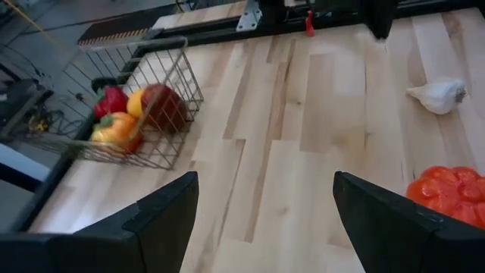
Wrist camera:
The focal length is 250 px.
If the items were numbered upward starting from the bottom of the picture, which of the tomato located at (447, 189) or the garlic bulb gets the larger number?

the garlic bulb

The tomato located at (447, 189) should sit in the middle of the final image. Trimming is not allowed, only adding canvas: which side, left or right?

right

Should a planner that only sees the right half of the picture be able to grasp the garlic bulb?

yes

Swiping the garlic bulb away from the gripper: left or right, from the camera's view?

right

